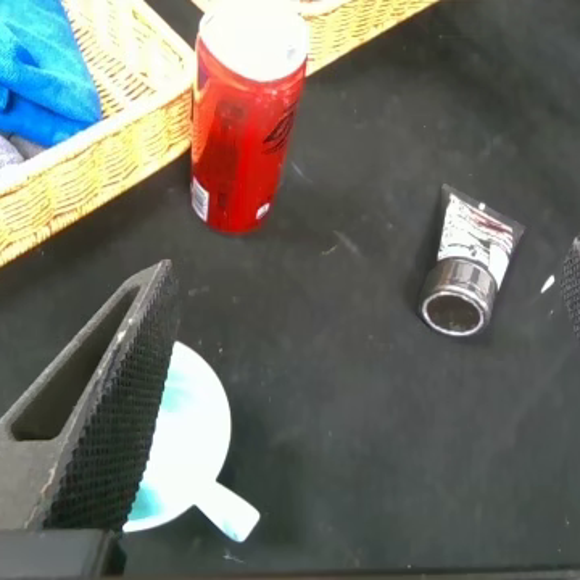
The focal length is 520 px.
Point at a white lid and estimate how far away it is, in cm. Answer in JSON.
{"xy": [253, 33], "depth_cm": 25.2}
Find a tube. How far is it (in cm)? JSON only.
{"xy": [484, 232], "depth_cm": 38.9}
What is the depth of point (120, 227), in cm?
34.3
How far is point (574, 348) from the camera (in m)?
0.394
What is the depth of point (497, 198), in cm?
44.3
